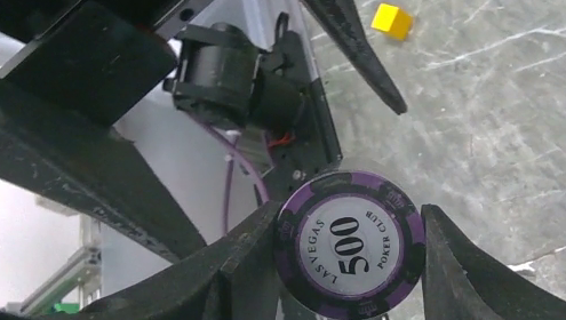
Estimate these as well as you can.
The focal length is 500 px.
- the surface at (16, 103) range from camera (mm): 163
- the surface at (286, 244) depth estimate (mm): 131
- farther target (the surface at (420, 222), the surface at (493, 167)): surface at (493, 167)
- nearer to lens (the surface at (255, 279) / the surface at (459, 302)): surface at (459, 302)
